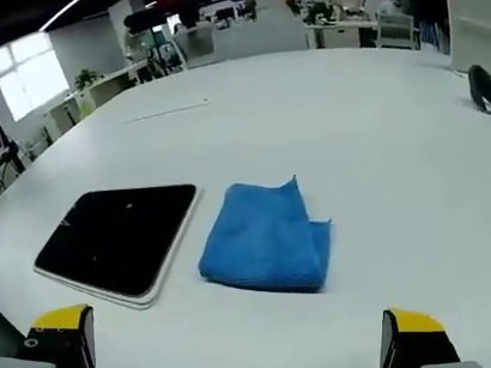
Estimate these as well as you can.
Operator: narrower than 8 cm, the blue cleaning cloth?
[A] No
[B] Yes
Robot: A
